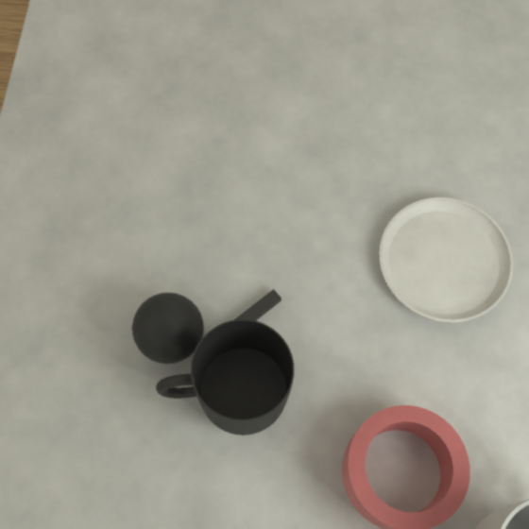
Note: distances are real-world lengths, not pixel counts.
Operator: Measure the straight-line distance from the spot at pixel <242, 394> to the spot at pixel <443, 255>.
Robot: 248 mm.
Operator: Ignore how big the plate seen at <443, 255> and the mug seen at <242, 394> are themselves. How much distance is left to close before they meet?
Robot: 131 mm.
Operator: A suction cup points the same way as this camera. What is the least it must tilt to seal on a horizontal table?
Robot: 21 degrees.
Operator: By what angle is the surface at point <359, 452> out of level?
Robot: 0 degrees.
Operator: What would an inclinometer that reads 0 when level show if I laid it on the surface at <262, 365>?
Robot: 0 degrees.
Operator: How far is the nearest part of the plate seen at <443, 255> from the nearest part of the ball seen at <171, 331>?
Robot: 184 mm.
